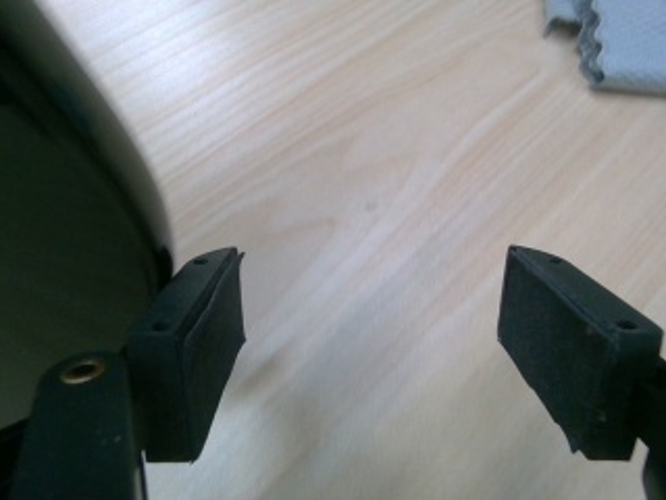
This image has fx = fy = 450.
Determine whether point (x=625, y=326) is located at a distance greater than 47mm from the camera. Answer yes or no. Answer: yes
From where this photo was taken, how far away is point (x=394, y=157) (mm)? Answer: 168mm
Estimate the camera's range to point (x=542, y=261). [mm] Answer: 89mm
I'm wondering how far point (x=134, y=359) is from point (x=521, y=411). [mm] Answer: 105mm
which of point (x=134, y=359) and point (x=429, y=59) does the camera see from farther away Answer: point (x=429, y=59)
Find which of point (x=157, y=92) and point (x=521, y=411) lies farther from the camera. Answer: point (x=157, y=92)
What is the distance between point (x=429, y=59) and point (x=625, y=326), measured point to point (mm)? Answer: 154mm
